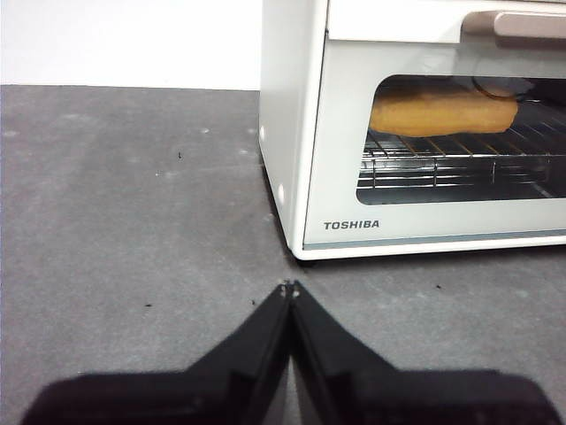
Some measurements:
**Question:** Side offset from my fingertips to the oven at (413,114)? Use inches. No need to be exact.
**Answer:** Close to 3in right.

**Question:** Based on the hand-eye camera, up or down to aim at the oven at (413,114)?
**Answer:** Head up to aim at the oven at (413,114).

